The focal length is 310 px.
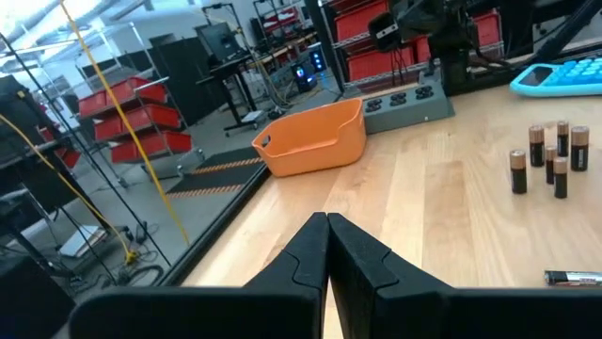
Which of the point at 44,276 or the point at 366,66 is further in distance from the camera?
the point at 366,66

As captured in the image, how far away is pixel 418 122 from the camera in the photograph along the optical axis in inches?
23.11

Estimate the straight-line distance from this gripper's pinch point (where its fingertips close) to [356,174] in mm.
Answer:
397

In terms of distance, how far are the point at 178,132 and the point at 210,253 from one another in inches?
139.40

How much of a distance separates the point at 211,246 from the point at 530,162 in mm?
440

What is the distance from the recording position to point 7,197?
2.462 meters

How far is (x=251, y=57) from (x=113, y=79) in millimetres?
1699

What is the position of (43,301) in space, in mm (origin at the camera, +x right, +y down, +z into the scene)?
(-1599, 795, 1858)

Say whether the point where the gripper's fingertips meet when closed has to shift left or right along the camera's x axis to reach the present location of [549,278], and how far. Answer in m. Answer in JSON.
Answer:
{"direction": "right", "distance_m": 0.178}

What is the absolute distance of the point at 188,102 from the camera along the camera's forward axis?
4.681 metres

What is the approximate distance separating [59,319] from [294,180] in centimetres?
224.0

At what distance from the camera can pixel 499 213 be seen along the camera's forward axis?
0.315m

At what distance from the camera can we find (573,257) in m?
0.246

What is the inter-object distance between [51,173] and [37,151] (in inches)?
13.47

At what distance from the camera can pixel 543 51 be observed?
22.59 inches

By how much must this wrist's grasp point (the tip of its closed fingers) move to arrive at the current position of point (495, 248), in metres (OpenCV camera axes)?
(0.168, 0.051, 0.171)

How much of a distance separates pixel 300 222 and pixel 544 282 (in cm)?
27.6

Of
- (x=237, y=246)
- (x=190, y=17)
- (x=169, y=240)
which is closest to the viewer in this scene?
(x=237, y=246)

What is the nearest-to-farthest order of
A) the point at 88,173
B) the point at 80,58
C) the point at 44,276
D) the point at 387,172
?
the point at 387,172
the point at 44,276
the point at 80,58
the point at 88,173

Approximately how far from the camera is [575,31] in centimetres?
54.9

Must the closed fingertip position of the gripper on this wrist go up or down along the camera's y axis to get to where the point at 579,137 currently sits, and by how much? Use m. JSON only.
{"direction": "up", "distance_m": 0.056}

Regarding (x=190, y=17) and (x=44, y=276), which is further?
(x=190, y=17)

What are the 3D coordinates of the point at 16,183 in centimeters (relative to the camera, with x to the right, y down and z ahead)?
(-233.0, 8.6, 244.9)

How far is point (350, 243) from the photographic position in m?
0.080

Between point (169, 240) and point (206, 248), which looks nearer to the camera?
point (206, 248)

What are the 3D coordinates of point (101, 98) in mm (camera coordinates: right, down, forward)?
(-2371, -868, 3539)

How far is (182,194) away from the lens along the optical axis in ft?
10.631
